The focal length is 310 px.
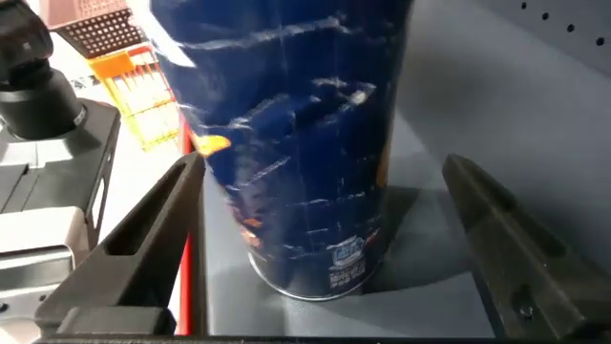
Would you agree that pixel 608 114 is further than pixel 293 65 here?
Yes

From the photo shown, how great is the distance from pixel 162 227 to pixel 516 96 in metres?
0.232

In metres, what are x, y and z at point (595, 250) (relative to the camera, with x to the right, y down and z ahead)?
(0.139, 0.038, 0.148)

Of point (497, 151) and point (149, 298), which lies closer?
point (149, 298)

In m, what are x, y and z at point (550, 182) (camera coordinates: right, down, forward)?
(0.136, 0.006, 0.171)

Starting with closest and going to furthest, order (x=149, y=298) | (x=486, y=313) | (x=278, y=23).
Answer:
1. (x=278, y=23)
2. (x=149, y=298)
3. (x=486, y=313)

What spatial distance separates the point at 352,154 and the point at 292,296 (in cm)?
9.2

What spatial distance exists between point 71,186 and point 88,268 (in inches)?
15.17

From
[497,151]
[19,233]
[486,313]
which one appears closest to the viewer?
[486,313]

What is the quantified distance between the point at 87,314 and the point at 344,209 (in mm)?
67

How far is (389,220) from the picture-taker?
6.75 inches

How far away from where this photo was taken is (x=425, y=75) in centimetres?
23.9

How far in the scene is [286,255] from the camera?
0.372ft

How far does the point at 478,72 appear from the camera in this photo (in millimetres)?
232

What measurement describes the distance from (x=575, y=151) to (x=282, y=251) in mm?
183

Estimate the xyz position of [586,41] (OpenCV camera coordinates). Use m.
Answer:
(0.190, -0.087, 0.209)

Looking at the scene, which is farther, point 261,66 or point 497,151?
point 497,151

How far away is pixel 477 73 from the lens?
0.760ft

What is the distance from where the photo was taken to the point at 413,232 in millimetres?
166

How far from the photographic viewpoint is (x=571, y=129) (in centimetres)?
18.9

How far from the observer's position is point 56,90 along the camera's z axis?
0.384 metres

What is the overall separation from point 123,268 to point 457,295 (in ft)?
0.456

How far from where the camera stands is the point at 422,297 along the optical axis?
145 millimetres
